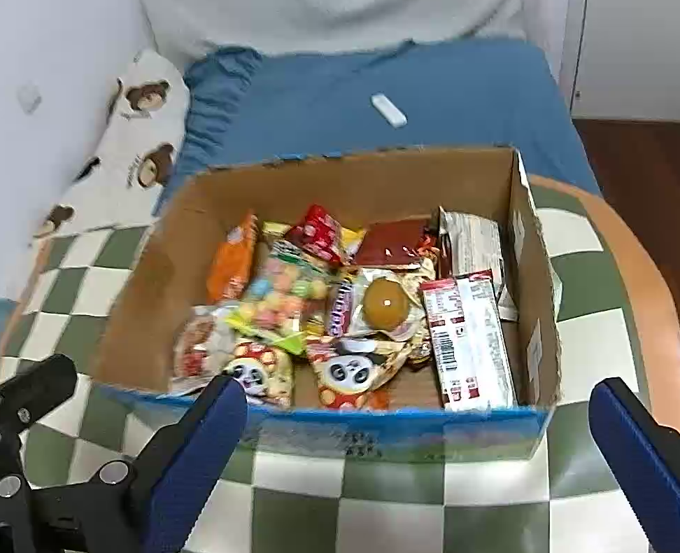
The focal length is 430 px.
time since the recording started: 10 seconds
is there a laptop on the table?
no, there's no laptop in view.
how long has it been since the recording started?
it's been 10 seconds since the recording started.
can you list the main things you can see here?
box, snack packets, checkered cloth, blue sheet, gripper fingers
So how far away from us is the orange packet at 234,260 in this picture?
around 0.404 m
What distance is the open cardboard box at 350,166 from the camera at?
around 0.388 m
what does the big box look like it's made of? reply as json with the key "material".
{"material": "cardboard"}
